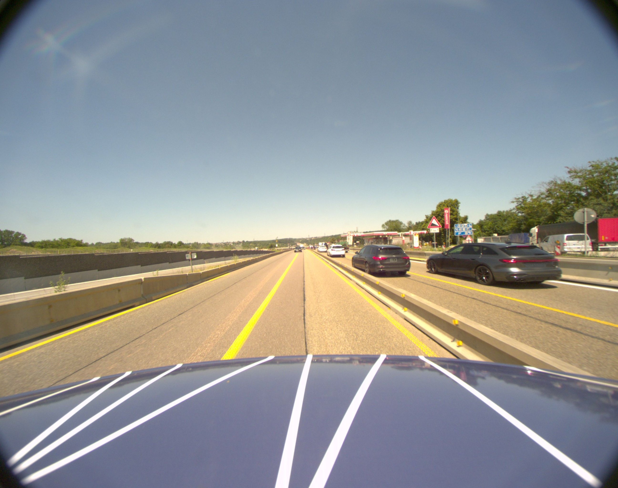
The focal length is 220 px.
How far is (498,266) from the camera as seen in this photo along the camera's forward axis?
21.9ft

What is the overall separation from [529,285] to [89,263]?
55.0 metres

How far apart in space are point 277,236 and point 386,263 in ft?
127

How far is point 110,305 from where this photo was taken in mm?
5733

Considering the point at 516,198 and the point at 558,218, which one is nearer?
the point at 558,218

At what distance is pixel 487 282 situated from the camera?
7.06 meters

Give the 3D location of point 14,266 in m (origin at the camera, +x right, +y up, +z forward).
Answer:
(-38.61, -2.56, 28.34)

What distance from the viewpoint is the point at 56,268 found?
108ft

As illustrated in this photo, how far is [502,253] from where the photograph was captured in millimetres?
6809

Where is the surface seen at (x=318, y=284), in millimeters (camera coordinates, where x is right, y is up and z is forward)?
(344, -1587, 9066)

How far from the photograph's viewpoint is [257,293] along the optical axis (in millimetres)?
7745

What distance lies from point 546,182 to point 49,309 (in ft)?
227

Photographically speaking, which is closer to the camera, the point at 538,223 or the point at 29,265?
the point at 29,265

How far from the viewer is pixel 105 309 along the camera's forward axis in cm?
557

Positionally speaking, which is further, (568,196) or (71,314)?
(568,196)

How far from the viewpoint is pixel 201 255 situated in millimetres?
77443

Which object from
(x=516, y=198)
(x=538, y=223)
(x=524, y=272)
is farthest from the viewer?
(x=516, y=198)

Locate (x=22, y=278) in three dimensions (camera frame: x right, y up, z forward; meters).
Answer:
(-38.19, -4.30, 28.82)

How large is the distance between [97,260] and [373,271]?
51.2 meters

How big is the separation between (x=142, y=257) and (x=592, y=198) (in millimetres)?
86484

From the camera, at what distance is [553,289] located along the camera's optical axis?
22.1 feet

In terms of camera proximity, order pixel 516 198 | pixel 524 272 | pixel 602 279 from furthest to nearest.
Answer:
1. pixel 516 198
2. pixel 602 279
3. pixel 524 272

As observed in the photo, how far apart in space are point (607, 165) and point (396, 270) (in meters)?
54.3
